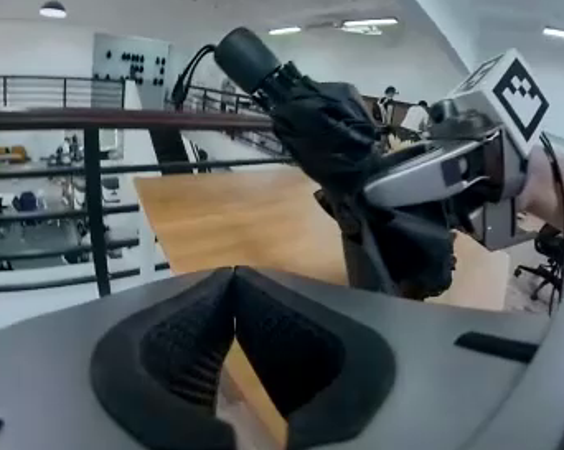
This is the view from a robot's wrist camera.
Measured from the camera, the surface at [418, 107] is 463 centimetres away.
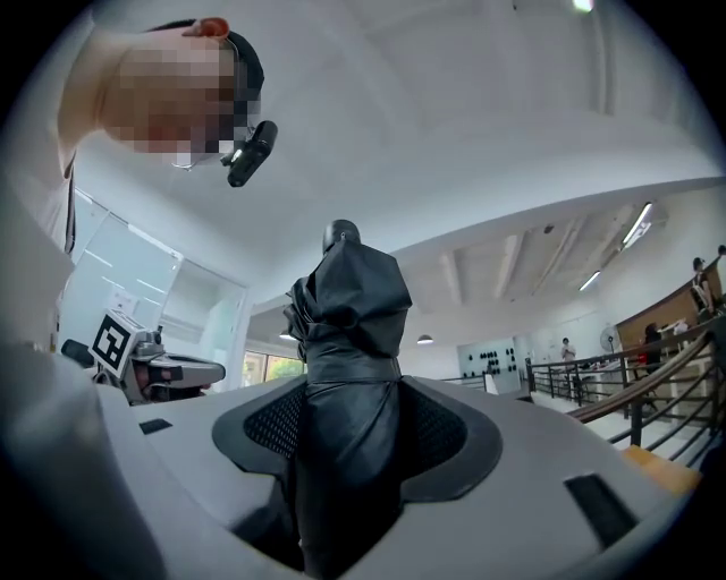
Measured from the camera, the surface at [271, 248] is 265 centimetres away.
